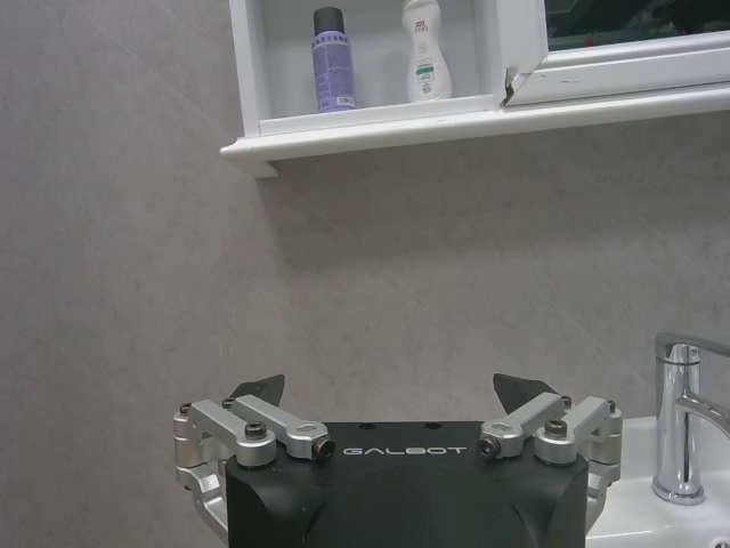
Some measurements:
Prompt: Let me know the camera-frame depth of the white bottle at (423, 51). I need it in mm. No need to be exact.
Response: approximately 495 mm

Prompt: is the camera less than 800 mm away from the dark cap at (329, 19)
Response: yep

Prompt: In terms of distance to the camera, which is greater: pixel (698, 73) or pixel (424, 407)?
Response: pixel (424, 407)

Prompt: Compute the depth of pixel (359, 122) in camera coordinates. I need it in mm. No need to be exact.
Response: approximately 479 mm

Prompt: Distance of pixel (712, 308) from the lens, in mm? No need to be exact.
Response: approximately 587 mm

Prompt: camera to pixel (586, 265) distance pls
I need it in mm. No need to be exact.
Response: approximately 587 mm

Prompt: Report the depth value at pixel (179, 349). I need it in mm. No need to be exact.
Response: approximately 611 mm

